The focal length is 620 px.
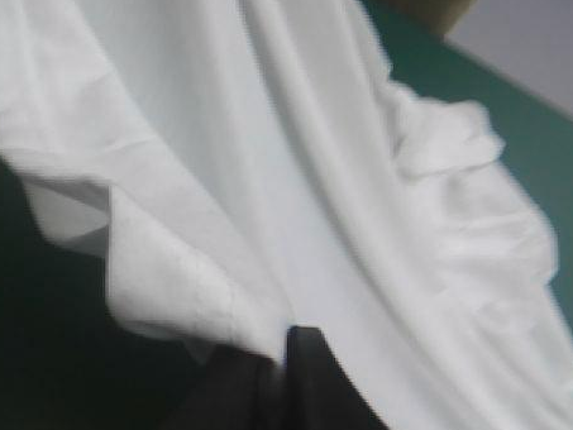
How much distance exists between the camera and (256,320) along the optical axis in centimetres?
11.3

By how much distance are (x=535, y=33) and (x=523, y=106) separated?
171.9cm

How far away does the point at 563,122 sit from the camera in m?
0.644

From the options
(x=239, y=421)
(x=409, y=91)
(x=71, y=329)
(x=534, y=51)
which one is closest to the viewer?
(x=239, y=421)

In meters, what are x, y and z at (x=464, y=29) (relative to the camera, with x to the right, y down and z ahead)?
(0.583, -0.608, 2.072)

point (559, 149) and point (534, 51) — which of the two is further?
point (534, 51)

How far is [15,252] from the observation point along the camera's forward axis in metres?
0.418

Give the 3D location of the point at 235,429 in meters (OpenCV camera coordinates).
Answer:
(-0.007, 0.028, 0.083)

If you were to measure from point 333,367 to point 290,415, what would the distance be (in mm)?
10

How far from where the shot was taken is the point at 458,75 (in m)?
0.638

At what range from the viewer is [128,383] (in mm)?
395

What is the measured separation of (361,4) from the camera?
65.4 centimetres

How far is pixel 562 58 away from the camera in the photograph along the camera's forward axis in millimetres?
2138

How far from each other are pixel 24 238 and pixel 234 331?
35.8cm

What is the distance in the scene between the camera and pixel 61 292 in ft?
1.353

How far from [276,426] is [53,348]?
322 millimetres

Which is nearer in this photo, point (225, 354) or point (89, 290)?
point (225, 354)
